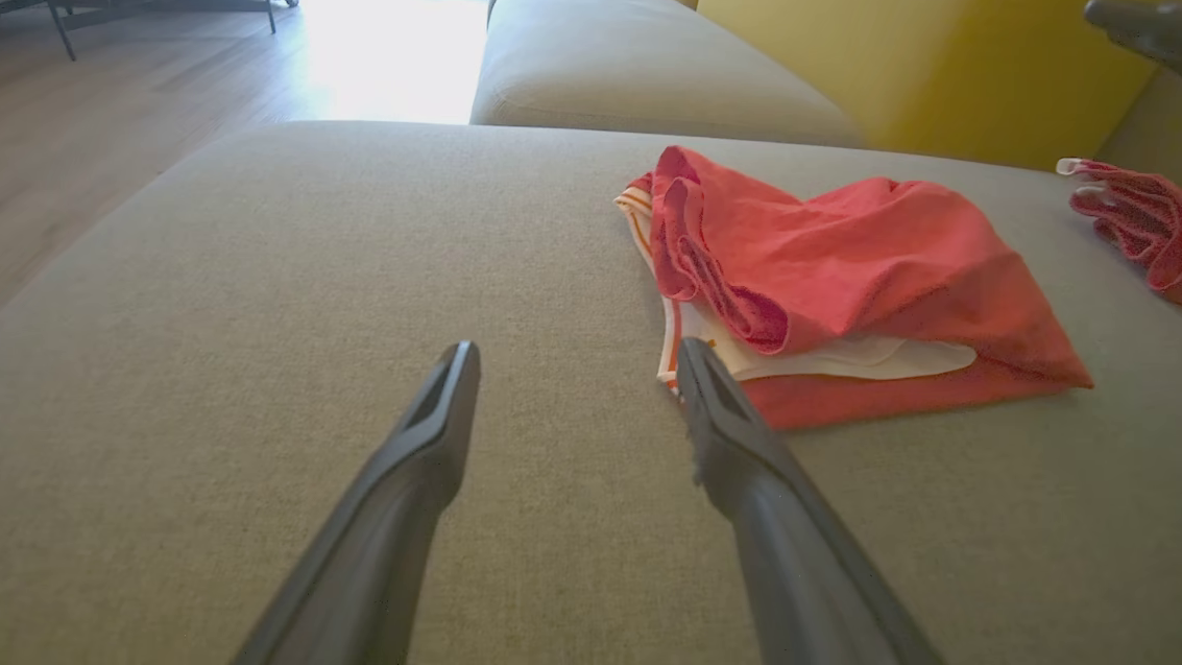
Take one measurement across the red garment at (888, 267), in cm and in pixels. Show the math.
Physical span ≈ 17.6 cm
Edges: (668, 296), (1012, 251)
Span in pixels = sqrt((1012 - 668)^2 + (296 - 251)^2) = 347 px
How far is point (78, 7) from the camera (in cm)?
204.2
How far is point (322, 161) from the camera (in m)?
0.38
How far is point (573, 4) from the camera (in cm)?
114.0
